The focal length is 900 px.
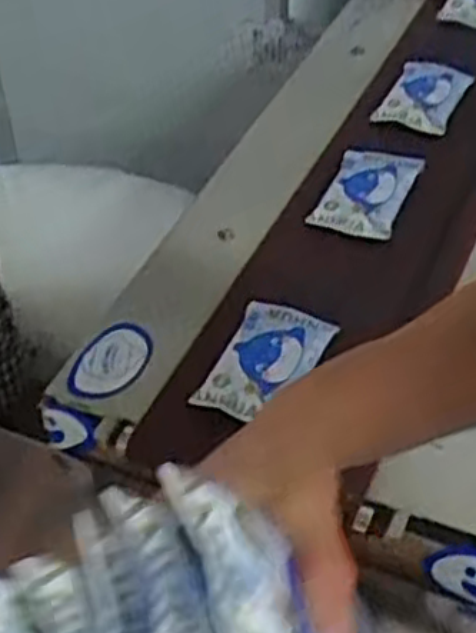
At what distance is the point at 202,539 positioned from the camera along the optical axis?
0.251m

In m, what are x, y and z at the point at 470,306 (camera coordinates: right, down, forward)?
(0.107, -0.004, 0.429)

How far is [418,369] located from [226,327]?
0.456m

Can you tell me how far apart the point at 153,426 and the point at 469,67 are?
0.719 m

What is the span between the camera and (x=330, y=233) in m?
0.976

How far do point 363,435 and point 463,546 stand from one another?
0.377m

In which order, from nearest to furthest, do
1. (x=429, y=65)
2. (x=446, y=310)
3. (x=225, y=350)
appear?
(x=446, y=310) < (x=225, y=350) < (x=429, y=65)

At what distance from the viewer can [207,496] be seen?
261mm

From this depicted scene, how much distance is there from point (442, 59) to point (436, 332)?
91.9cm

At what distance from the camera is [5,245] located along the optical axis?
1.396m

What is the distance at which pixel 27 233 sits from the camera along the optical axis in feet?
4.633

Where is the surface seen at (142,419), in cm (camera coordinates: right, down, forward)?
(-8.2, 8.9, 76.7)

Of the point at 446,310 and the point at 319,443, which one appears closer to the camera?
the point at 319,443

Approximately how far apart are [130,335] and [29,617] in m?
0.593

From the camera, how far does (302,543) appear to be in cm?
30.2

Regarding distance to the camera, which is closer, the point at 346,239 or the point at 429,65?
the point at 346,239

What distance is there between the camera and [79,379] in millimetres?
822

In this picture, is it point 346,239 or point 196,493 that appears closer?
point 196,493

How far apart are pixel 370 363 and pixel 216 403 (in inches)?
15.40

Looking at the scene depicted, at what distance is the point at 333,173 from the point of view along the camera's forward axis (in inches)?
41.21

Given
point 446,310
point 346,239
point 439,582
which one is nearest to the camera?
point 446,310

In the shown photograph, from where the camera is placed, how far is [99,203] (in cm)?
150.0

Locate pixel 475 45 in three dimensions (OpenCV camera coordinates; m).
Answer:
(0.319, -0.365, 1.300)
